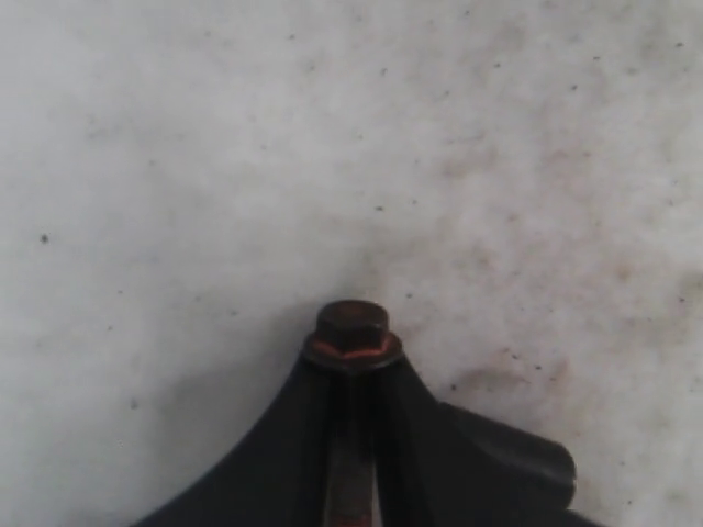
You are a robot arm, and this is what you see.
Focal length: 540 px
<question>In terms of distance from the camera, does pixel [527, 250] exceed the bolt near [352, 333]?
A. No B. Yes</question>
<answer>B</answer>
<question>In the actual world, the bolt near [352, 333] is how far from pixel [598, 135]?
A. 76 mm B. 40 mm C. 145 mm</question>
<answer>A</answer>
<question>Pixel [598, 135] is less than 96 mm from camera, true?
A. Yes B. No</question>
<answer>B</answer>
